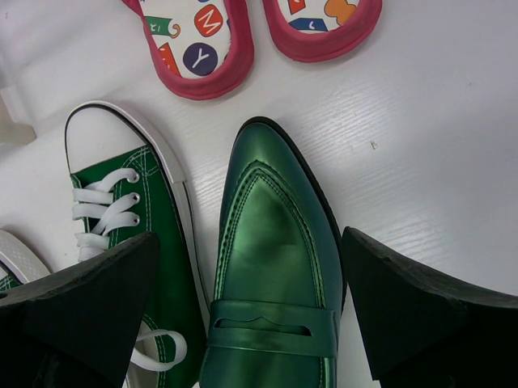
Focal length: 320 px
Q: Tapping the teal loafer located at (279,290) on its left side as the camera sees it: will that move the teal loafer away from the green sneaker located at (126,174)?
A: yes
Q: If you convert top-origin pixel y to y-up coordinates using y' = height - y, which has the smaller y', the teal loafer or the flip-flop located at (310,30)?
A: the teal loafer
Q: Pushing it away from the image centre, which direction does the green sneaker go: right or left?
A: left
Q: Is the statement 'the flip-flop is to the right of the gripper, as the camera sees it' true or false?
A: true
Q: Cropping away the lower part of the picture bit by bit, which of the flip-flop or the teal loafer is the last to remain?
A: the flip-flop
